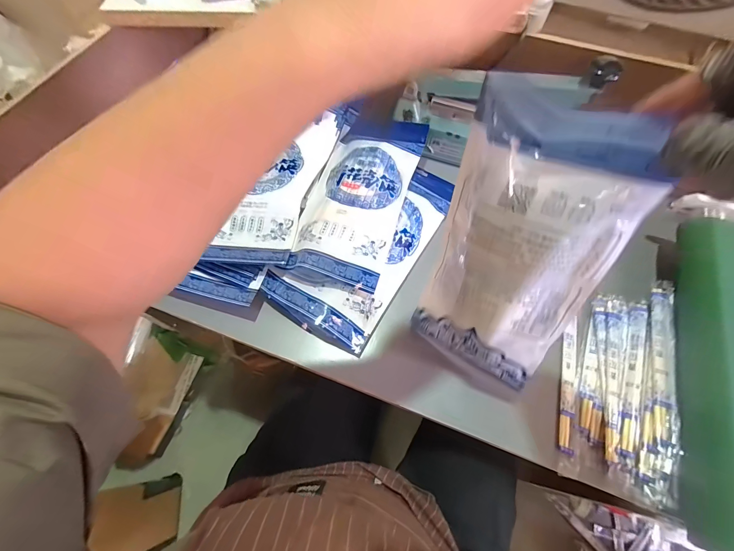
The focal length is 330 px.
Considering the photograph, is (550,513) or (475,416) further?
(550,513)

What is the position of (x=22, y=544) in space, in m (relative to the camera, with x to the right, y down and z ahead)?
(-0.140, 0.109, 0.132)

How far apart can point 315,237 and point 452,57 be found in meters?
0.316

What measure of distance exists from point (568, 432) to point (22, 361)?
488mm

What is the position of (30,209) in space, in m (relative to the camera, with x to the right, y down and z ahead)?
(-0.144, -0.028, 0.139)

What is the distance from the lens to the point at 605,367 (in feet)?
1.360

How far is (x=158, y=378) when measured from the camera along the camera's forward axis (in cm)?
76.3

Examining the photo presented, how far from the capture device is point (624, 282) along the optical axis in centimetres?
54.7

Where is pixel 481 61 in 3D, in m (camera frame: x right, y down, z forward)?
(0.165, -0.307, 0.466)

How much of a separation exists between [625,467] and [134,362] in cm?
85.1

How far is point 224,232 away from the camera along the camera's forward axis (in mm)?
468

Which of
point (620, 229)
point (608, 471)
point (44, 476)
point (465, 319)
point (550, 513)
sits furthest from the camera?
point (550, 513)

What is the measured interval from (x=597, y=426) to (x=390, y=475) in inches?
10.55

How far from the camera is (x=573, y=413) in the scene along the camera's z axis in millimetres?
396

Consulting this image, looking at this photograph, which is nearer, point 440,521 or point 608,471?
point 608,471

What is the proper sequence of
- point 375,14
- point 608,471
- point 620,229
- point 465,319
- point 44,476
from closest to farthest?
point 375,14, point 44,476, point 620,229, point 465,319, point 608,471

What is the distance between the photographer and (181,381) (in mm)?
882

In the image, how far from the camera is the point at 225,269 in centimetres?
45.1

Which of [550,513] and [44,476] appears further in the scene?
[550,513]

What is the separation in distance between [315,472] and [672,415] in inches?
16.89

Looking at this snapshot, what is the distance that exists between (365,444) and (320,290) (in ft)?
0.978

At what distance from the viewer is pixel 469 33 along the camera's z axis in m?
0.137

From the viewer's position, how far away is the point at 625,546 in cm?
79.0
